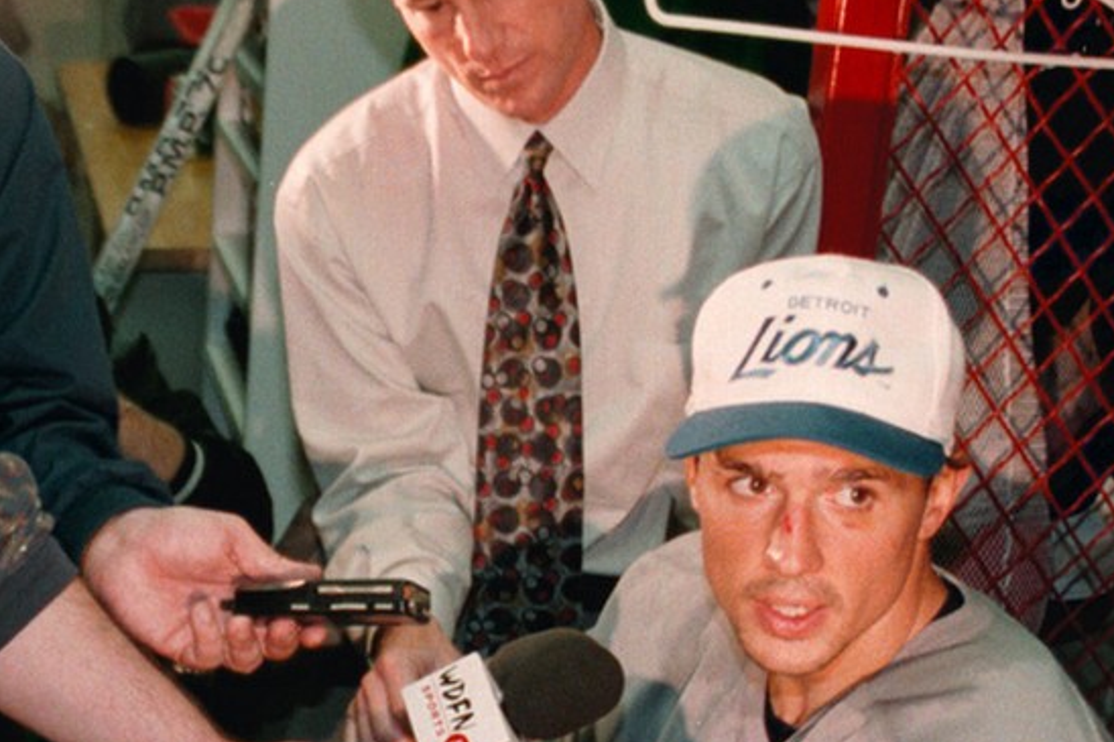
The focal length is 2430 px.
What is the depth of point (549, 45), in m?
2.580
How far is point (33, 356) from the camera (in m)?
2.390
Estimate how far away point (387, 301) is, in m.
2.776
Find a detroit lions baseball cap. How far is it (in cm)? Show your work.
Pixel: (826, 362)
Edges: (690, 354), (968, 368)
Apparent size = sqrt((968 - 690)**2 + (368 - 354)**2) = 278 px
Physical size ~ 21.1 cm
Distance = focal length * physical size / apparent size = 2430 * 21.1 / 278 = 184.4 cm
